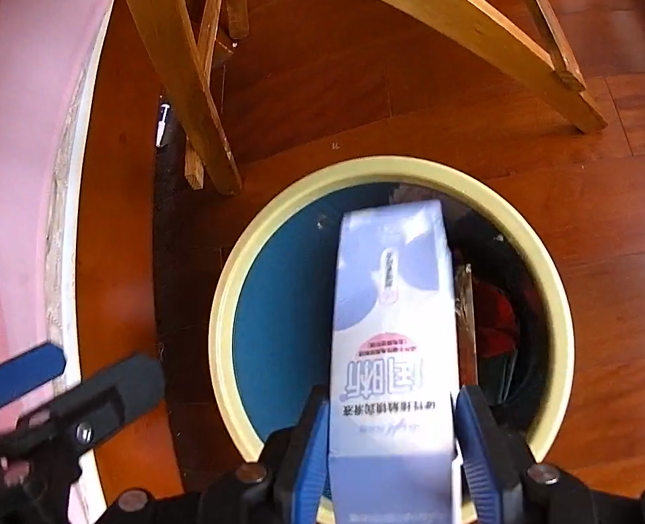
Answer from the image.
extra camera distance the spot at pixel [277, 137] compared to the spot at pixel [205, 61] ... 120 mm
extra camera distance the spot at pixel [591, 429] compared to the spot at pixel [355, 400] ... 253 mm
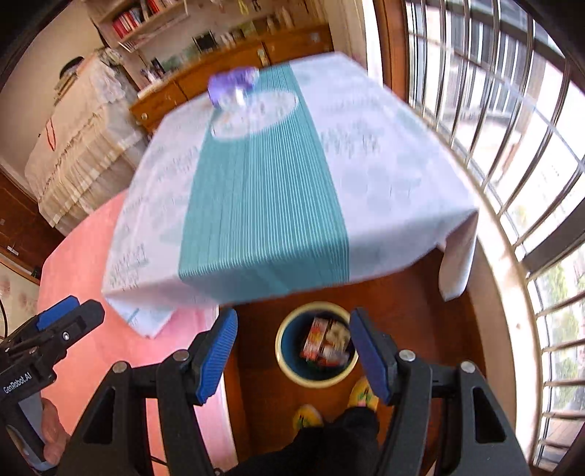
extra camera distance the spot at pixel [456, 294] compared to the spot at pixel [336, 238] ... 104 mm
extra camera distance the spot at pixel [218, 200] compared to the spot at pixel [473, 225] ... 82 mm
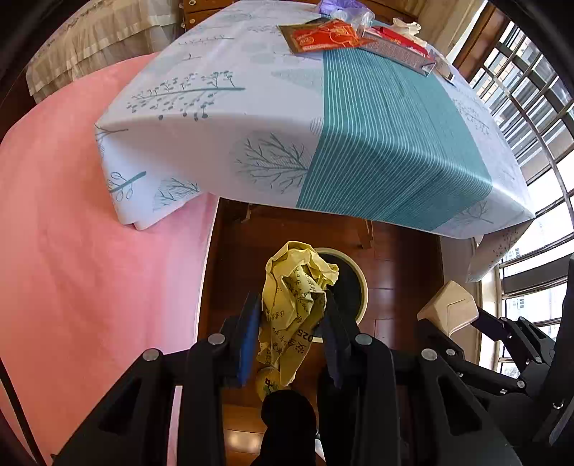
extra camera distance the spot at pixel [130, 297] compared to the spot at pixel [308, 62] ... 40 mm
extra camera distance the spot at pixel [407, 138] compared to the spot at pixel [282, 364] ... 57 mm
